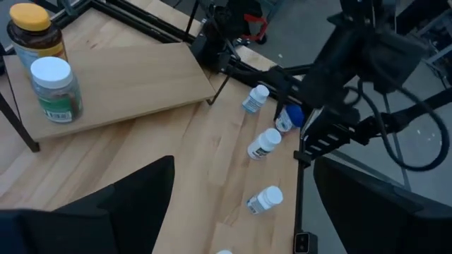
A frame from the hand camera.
Prompt: Viewing this photo upside down, on which side of the white-capped bottle near [269, 197] does the yellow cap near [30, 17] appear: left or right?
Response: right

Prompt: If pixel rows were numbered from the bottom of the photo upward, which of the yellow cap near [30, 17] or the white-capped bottle near [269, 197] would sit on a lower-numbered row?
Response: the white-capped bottle

Prompt: Dragging the shelf board near [140, 80] to the left in the image: away from the centre or toward the centre?
Response: away from the centre

Prompt: A cursor meant for the white-capped bottle near [269, 197] was placed on the yellow cap near [30, 17] by mistake. Which direction, as seen in this photo, corrects it: left or right?
Response: right

